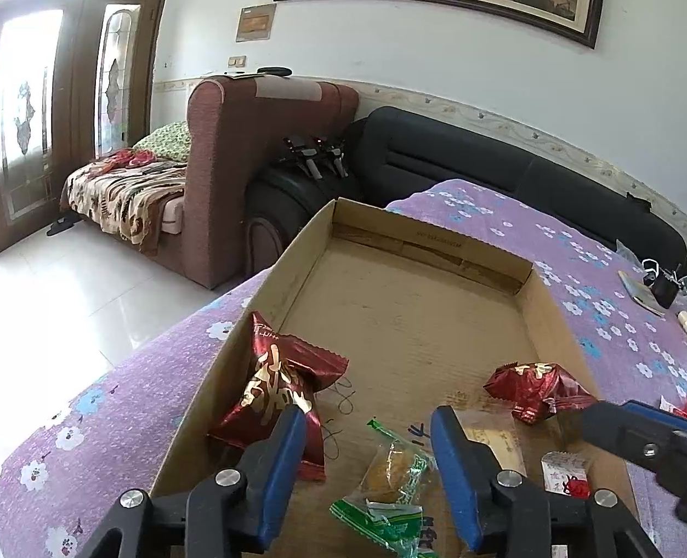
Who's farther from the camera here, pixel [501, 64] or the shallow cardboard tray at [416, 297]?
pixel [501, 64]
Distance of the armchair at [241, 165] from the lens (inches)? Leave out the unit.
47.6
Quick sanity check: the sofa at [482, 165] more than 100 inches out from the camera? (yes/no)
no
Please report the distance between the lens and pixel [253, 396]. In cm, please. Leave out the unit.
12.0
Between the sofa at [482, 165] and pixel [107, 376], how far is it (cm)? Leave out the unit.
156.3
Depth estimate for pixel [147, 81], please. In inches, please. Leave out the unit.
88.7
